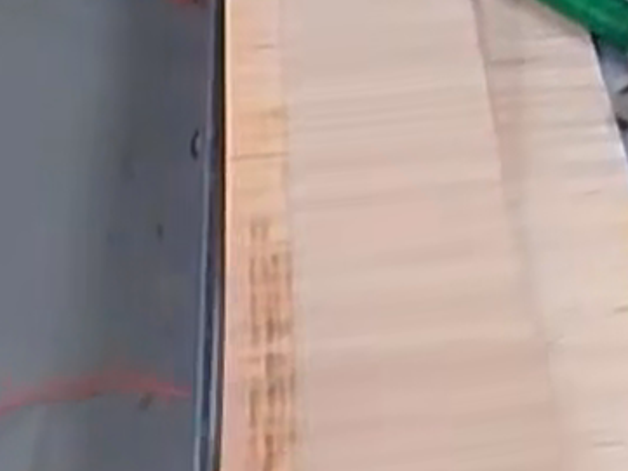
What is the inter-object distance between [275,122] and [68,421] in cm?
104.0

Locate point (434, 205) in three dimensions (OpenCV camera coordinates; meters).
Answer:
(0.066, -0.016, 0.750)

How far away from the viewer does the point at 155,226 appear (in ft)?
7.350

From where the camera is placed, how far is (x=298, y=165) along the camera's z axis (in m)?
0.793

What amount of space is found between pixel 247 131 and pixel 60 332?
1.593m

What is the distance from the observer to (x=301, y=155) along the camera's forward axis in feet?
2.613

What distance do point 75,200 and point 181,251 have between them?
0.849 feet

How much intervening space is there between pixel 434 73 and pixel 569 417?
270 millimetres

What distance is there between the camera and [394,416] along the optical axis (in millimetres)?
651

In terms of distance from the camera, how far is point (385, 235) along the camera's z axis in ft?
2.418

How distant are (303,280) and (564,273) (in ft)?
0.455

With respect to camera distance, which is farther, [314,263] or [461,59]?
[461,59]

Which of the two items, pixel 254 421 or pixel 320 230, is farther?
pixel 320 230

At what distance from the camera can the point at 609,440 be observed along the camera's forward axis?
627 mm

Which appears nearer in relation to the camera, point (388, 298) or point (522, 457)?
point (522, 457)

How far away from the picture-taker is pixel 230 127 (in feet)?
2.689

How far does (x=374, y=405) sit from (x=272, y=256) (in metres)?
0.125

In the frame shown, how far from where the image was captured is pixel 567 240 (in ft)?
2.398

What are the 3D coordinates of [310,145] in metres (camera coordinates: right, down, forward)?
(-0.002, -0.053, 0.800)

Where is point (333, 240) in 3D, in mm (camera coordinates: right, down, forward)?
(11, 3, 743)

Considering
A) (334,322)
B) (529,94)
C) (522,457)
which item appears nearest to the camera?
(522,457)

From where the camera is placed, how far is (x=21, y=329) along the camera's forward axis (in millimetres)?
2387

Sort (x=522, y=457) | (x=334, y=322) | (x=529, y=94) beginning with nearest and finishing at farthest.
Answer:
(x=522, y=457) < (x=334, y=322) < (x=529, y=94)
